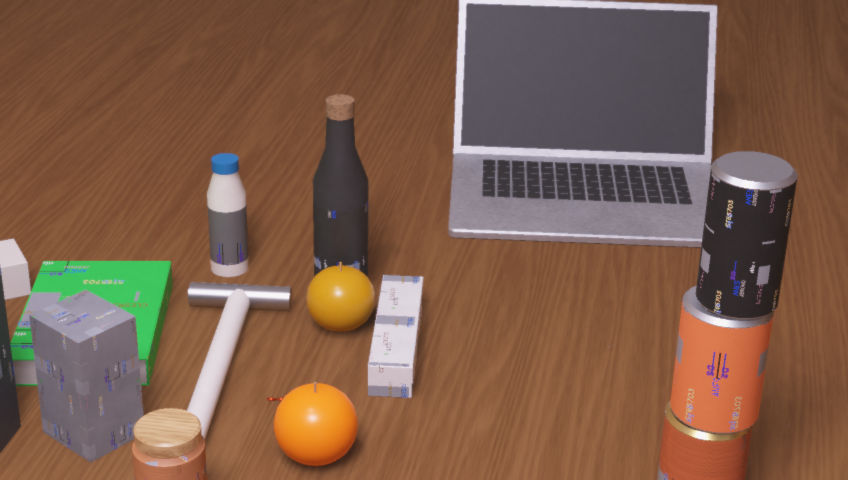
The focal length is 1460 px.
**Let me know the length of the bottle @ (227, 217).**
0.14 meters

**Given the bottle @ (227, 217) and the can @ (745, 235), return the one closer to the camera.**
the can

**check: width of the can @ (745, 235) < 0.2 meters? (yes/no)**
yes

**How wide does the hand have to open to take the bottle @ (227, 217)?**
0.04 meters

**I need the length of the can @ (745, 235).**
0.13 meters

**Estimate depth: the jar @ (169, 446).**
1.20 meters

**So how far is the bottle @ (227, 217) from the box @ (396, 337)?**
0.27 meters

